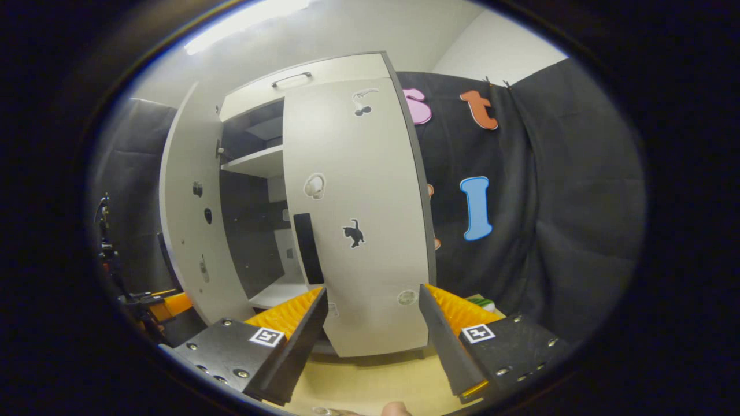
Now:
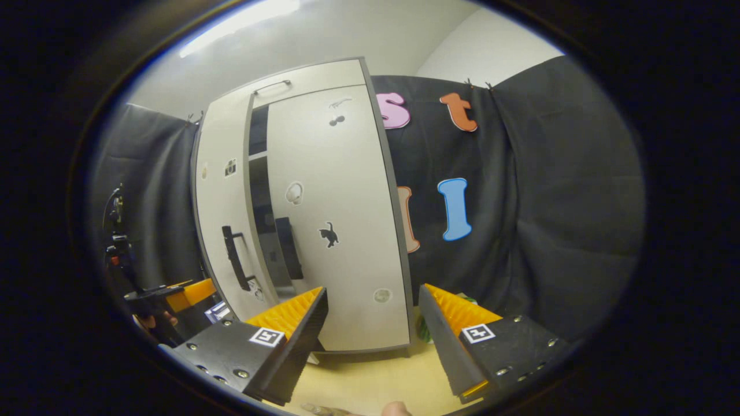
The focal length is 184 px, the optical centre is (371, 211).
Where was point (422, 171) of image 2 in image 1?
[445, 169]
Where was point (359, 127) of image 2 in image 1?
[386, 120]
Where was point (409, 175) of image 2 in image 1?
[431, 172]
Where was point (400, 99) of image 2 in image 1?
[421, 95]
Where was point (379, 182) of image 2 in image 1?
[408, 176]
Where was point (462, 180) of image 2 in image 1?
[484, 179]
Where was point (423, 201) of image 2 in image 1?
[444, 200]
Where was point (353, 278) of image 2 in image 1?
[377, 278]
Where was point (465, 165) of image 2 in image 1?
[486, 164]
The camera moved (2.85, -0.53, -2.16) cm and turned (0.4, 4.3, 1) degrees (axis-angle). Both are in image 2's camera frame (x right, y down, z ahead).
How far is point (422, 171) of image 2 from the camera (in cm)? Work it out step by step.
Same point in image 1: (445, 169)
Lens distortion: too large to triangulate
Depth by eye: about 72.3 cm
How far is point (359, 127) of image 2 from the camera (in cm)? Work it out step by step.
Same point in image 1: (386, 120)
Lens distortion: too large to triangulate
Depth by eye: about 36.6 cm
